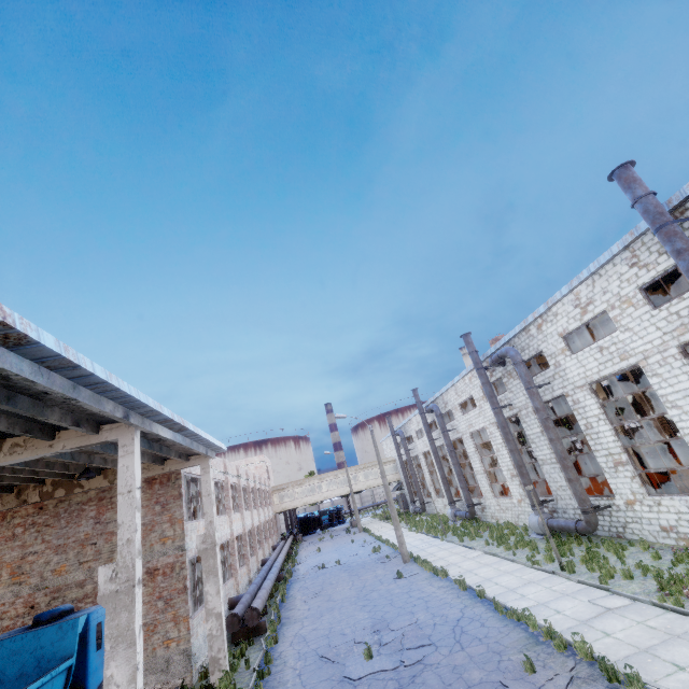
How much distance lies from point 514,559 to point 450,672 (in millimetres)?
9297

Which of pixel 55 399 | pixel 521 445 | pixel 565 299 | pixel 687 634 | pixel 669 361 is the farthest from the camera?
pixel 521 445

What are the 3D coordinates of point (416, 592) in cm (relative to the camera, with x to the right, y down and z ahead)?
(337, 1167, 1620)

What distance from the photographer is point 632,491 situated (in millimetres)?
15242

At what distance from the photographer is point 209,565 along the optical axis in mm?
13500

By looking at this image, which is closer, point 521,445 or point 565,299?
point 565,299

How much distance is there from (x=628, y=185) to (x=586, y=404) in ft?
32.5

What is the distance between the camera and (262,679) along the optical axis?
38.4 ft

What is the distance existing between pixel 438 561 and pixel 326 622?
8.18 meters

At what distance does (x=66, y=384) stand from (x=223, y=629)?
39.2 feet

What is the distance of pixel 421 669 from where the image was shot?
9875 mm

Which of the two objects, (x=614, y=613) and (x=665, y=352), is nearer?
(x=614, y=613)

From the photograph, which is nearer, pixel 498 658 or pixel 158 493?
pixel 498 658

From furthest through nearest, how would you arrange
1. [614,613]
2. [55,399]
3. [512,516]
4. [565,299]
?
[512,516], [565,299], [614,613], [55,399]

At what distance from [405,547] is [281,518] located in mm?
54633

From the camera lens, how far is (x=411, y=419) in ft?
139

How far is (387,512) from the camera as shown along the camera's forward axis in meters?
54.5

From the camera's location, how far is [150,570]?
13.9m

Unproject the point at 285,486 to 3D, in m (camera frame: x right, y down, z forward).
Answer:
(-8.63, 20.82, 50.66)

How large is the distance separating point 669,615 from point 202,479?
52.1 ft

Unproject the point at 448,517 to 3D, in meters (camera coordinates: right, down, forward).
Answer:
(9.84, 16.36, 32.62)

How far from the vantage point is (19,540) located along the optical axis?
1390 cm

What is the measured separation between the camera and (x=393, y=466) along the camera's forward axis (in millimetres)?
55375
